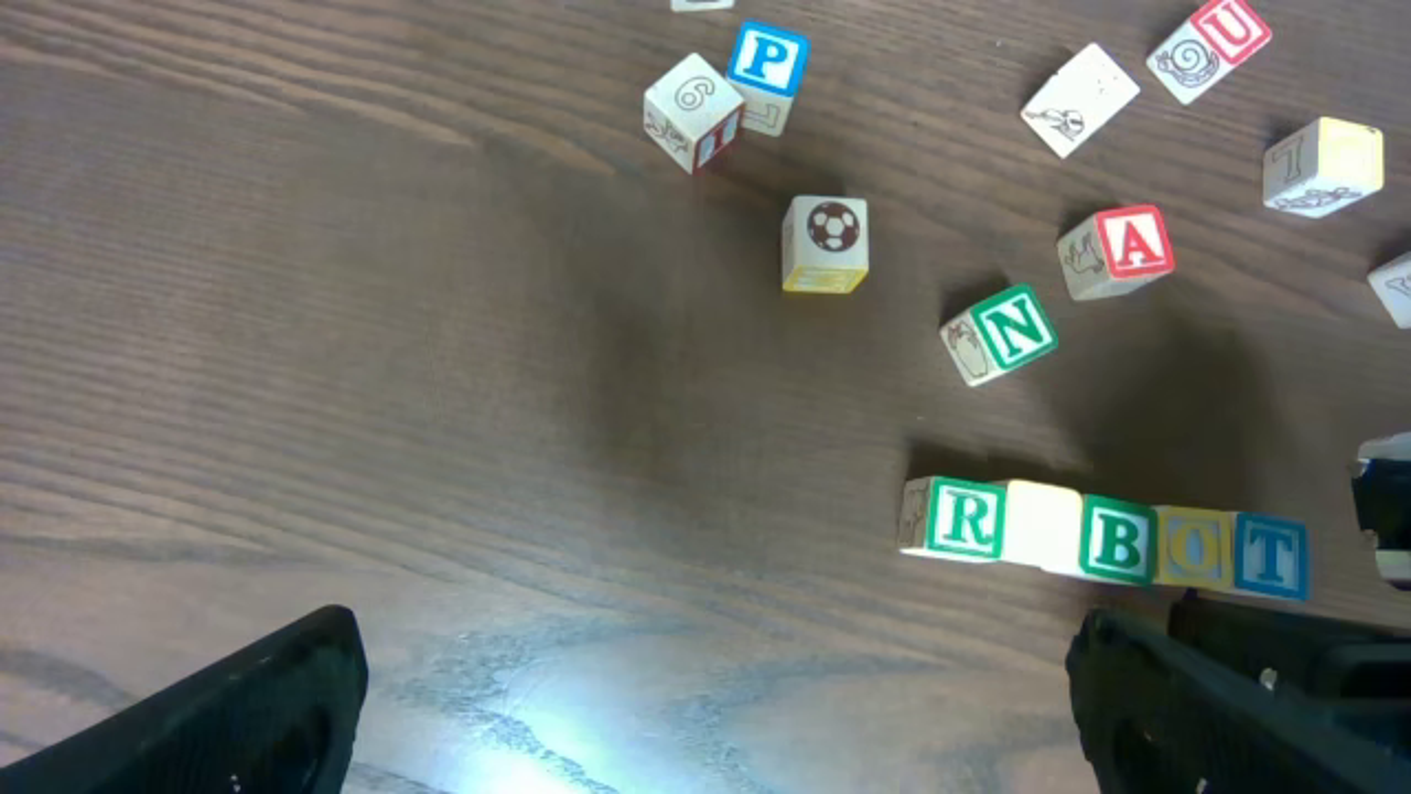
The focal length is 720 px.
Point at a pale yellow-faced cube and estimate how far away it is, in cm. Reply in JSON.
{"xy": [825, 221], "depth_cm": 28.3}
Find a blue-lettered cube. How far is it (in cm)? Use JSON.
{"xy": [772, 51], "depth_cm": 29.6}
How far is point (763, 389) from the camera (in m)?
0.30
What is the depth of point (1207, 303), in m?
0.33
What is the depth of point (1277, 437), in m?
0.32
